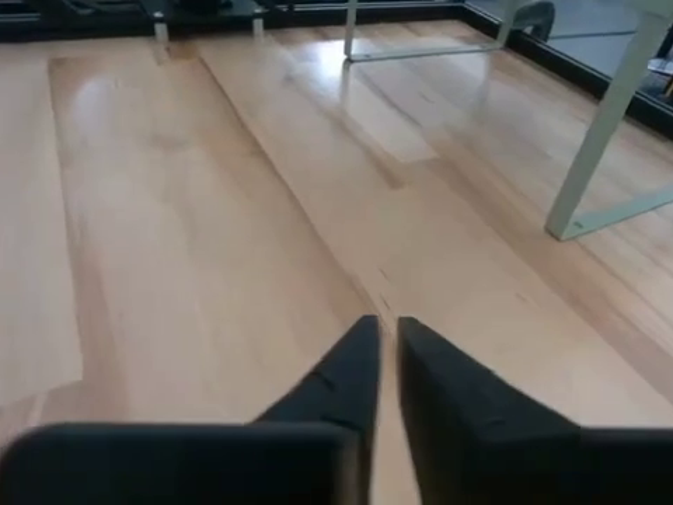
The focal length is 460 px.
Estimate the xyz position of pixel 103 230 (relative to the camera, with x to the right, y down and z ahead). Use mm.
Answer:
(-138, -13, 273)

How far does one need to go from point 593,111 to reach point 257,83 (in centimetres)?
34.9

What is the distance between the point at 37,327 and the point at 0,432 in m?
0.053

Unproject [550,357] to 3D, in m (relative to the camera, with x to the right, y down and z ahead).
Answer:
(0.112, 0.055, 0.233)

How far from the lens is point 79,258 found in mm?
255

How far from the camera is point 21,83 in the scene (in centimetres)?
39.5

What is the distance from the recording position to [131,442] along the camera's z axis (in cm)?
3.5

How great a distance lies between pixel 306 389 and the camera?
0.228 feet

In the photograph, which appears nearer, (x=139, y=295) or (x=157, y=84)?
(x=139, y=295)

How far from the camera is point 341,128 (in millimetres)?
390

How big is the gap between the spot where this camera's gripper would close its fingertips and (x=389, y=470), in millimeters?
102

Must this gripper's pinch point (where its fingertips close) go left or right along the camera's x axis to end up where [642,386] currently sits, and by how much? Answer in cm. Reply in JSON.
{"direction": "right", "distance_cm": 14.2}

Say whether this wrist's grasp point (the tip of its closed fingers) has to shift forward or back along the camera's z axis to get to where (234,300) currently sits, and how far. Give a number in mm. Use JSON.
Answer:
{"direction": "forward", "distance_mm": 134}

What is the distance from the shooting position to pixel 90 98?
38.7 centimetres

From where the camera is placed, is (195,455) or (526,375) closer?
(195,455)

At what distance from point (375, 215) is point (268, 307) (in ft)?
0.345

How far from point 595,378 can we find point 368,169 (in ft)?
0.677

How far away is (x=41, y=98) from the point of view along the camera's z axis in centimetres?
37.9

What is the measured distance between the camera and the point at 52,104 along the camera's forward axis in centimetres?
37.3

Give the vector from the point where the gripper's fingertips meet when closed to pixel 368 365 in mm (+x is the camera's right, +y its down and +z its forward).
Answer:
(-9, 0, -31)

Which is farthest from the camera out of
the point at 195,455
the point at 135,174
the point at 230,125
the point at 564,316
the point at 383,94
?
the point at 383,94

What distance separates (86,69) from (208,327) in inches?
12.96

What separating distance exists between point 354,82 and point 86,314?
1.121 feet

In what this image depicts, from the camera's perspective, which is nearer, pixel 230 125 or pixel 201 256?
pixel 201 256

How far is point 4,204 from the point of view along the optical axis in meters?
0.282

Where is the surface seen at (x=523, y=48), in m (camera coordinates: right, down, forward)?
(0.239, -0.261, 0.570)

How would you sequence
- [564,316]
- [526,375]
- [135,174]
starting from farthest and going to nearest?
[135,174]
[564,316]
[526,375]
